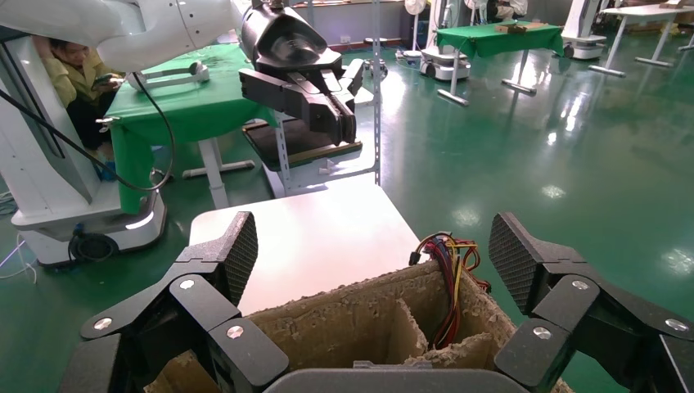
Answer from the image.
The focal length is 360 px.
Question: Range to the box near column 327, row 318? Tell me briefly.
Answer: Roughly 0.46 m.

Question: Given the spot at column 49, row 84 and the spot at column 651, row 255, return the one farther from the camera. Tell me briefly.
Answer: The more distant is the spot at column 651, row 255.

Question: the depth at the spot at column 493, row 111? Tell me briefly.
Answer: The camera is 3.34 m from the spot at column 493, row 111.

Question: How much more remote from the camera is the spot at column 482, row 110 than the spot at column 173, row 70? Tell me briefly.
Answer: Something like 1.84 m.

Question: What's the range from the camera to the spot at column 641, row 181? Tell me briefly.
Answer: Somewhere near 2.31 m.

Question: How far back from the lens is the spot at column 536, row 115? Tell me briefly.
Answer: That's 3.26 m.

